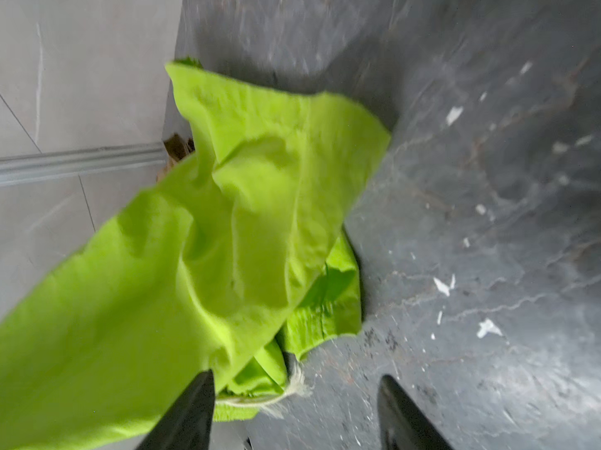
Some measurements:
(1) How much space is there between your fingertips and the cloth near 47,400?
Solution: 209 mm
